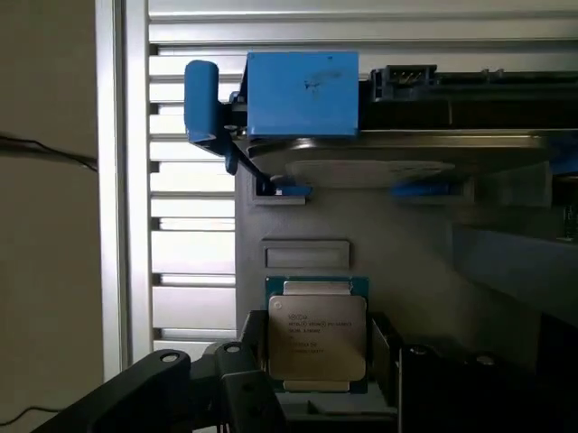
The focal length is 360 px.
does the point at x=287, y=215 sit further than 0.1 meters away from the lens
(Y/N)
Y

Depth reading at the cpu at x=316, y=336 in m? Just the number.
0.142

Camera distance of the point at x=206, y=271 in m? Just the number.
0.245

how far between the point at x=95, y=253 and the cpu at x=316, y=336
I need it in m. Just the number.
1.127

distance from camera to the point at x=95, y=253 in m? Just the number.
1.089

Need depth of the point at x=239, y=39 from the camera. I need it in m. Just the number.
0.237

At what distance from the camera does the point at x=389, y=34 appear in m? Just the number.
0.233

